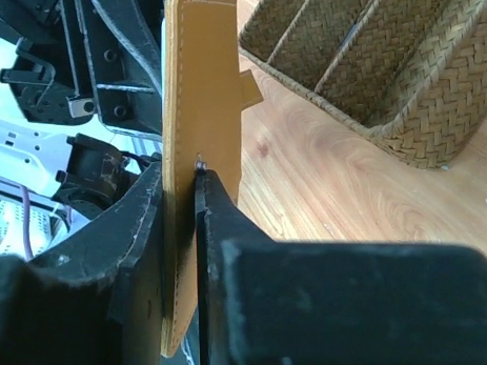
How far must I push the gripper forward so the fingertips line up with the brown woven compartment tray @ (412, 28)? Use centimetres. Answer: 19.6 cm.
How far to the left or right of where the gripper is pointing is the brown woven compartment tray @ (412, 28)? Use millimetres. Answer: Right 169 mm.
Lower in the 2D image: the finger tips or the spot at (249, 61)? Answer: The finger tips.
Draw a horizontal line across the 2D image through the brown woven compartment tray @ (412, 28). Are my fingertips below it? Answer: Yes.
